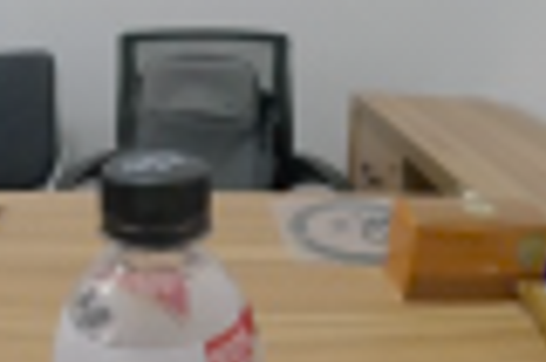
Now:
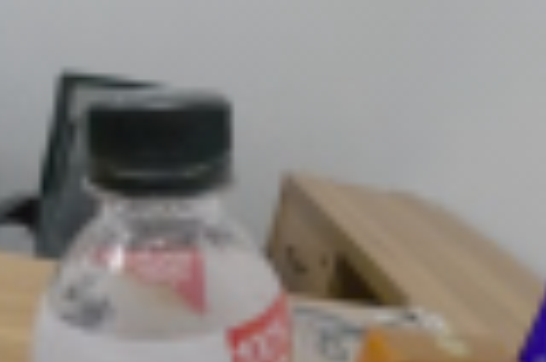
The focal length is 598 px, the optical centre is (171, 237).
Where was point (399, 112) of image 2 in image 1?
[459, 20]
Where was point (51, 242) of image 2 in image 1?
hidden
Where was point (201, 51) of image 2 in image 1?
out of view
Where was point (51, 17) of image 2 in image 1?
out of view
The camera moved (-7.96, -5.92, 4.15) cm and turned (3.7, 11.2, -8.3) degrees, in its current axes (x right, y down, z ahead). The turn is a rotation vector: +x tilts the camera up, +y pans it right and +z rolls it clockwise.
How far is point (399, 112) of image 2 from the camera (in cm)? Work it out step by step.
Same point in image 1: (459, 20)
Lens distortion: too large to triangulate
Depth by eye ≈ 181.1 cm
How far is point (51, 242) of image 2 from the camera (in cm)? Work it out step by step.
Same point in image 1: hidden, so can't triangulate
Depth by eye ≈ 123.7 cm
